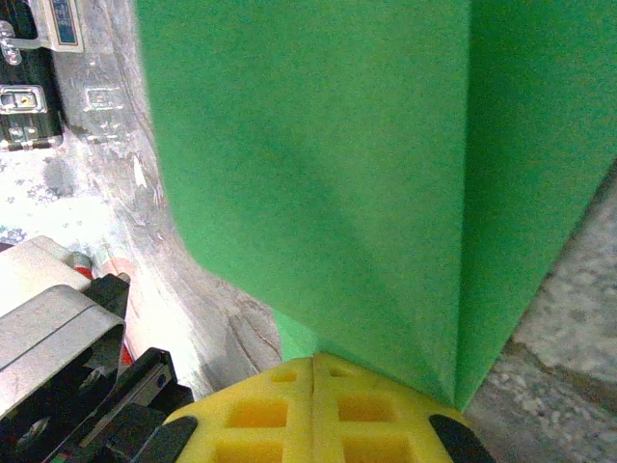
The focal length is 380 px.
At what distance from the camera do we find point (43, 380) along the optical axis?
0.288 ft

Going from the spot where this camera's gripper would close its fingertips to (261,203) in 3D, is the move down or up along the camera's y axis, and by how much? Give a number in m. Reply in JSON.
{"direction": "up", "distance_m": 0.043}

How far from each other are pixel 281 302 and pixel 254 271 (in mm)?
14

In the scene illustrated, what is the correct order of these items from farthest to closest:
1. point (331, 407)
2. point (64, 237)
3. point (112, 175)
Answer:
point (64, 237) → point (112, 175) → point (331, 407)

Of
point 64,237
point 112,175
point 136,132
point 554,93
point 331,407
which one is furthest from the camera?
point 64,237

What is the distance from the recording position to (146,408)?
0.484 ft

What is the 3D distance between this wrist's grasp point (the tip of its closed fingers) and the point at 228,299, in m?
0.06

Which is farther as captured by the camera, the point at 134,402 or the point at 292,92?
the point at 134,402

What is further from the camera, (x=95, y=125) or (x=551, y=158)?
(x=95, y=125)

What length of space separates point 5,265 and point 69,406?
0.05 meters

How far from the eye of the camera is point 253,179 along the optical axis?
0.10 meters

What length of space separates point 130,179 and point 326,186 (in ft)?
0.62

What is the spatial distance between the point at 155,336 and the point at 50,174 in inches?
20.56

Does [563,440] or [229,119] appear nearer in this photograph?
[563,440]

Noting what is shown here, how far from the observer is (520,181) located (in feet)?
0.15

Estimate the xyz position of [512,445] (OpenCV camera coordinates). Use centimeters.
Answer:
(3.2, 3.3, 5.8)

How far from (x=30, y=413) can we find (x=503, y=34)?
4.77 inches

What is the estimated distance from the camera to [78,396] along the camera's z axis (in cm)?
10.9

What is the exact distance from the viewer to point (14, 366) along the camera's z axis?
0.09 metres

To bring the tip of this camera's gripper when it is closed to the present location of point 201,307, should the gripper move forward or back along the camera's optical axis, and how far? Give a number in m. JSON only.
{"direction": "forward", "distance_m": 0.078}

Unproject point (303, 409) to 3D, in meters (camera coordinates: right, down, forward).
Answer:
(-0.001, 0.031, 0.066)

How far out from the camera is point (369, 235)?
0.228 ft

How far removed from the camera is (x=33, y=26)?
1.155 ft

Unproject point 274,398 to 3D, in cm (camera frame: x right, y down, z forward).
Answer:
(-0.7, 3.2, 7.1)

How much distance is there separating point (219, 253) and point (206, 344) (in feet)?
0.24

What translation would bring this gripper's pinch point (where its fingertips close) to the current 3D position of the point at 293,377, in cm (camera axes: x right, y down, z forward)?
(-0.5, -0.4, -1.3)

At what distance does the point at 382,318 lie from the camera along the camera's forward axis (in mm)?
73
